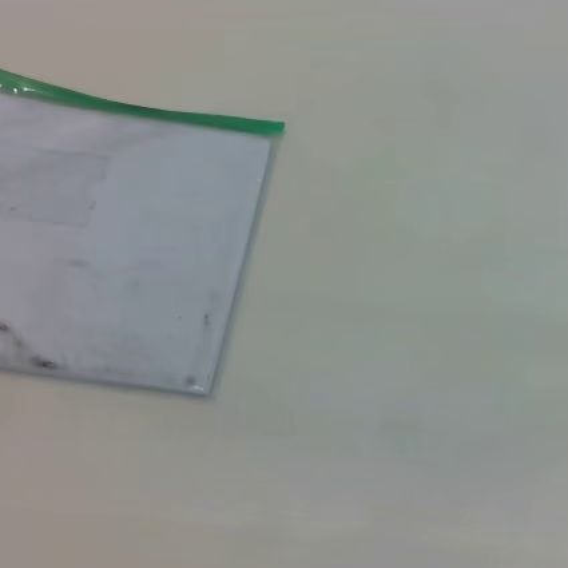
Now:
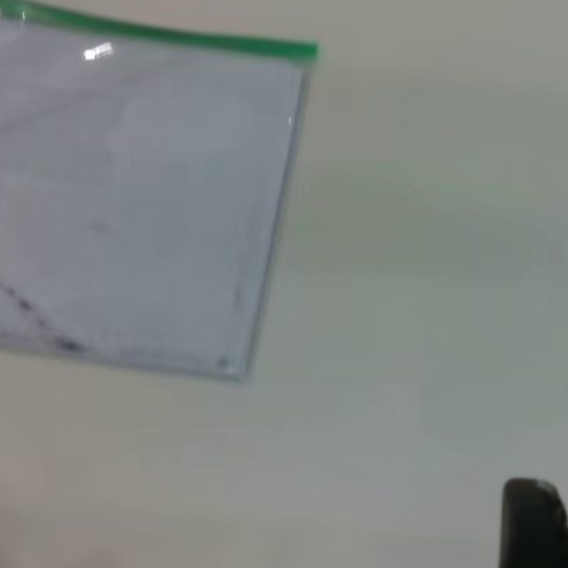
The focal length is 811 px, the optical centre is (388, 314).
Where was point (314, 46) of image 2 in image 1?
[281, 124]
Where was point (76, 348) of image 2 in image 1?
[50, 365]
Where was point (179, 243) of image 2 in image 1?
[153, 278]
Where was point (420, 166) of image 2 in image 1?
[374, 220]
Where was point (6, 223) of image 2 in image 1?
out of view
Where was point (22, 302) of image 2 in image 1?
[0, 325]
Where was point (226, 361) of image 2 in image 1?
[193, 380]
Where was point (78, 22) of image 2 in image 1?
[70, 99]
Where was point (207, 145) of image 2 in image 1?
[183, 198]
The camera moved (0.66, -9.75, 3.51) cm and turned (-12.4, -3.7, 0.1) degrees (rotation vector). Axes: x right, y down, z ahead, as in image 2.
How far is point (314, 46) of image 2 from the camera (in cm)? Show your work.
Same point in image 1: (281, 124)
Lens distortion: small
Without the rotation = (281, 124) rotated by (12.4, 3.7, -0.1) degrees = (327, -72)
Parallax in y = -72 - 46 = -118 px
Pixels from centre = -72 - 314 = -386 px
Depth = (focal length × move down - pixels from centre × move ahead) / parallax = (811 × (-9.75) - (-386) × 3.51) / (-118) = (-7907.25 - (-1354.86)) / (-118) = -6552.39 / (-118) = 55.5 cm
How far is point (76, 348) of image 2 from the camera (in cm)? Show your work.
Same point in image 1: (50, 365)
Lens distortion: small
Without the rotation = (50, 365) rotated by (12.4, 3.7, -0.1) degrees = (107, 190)
Parallax in y = 190 - 348 = -158 px
Pixels from centre = 190 - 314 = -124 px
Depth = (focal length × move down - pixels from centre × move ahead) / parallax = (811 × (-9.75) - (-124) × 3.51) / (-158) = (-7907.25 - (-435.24)) / (-158) = -7472.01 / (-158) = 47.3 cm
